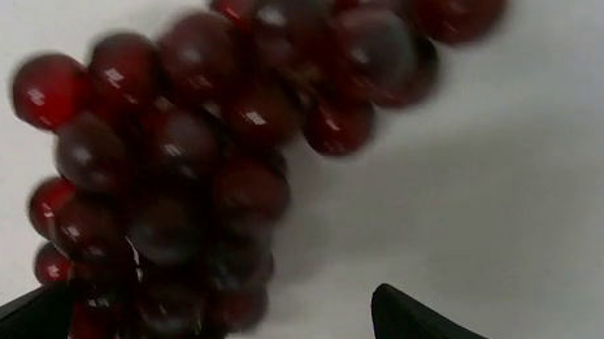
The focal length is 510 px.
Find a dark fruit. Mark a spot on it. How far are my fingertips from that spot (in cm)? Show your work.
Where the fingertips would meet: pixel (220, 293), depth ≈ 14.9 cm
Dark fruit: pixel (50, 86), depth ≈ 12.1 cm
Ahead = object depth - fingertip depth = 12.1 - 14.9 = -2.8 cm
Right of the fingertips ≈ -3.9 cm
Down from the fingertips ≈ -5.2 cm
Total distance = sqrt(ahead^2 + right^2 + down^2) = sqrt((-2.8)^2 + (-3.9)^2 + (-5.2)^2) = 7.1 cm
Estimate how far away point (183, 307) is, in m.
0.139
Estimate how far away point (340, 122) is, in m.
0.135
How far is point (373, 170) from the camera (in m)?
0.165
